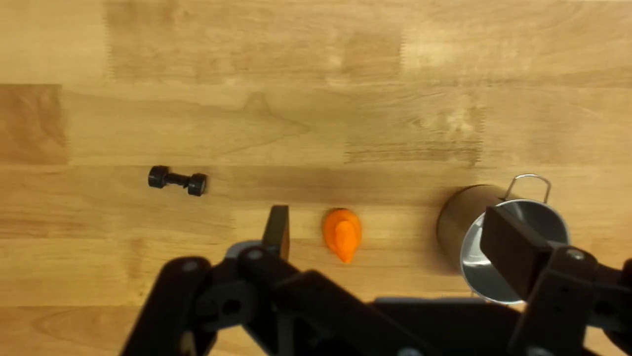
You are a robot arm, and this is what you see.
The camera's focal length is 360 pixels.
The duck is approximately 3.8 cm in width.
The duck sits 34.5 cm from the camera.
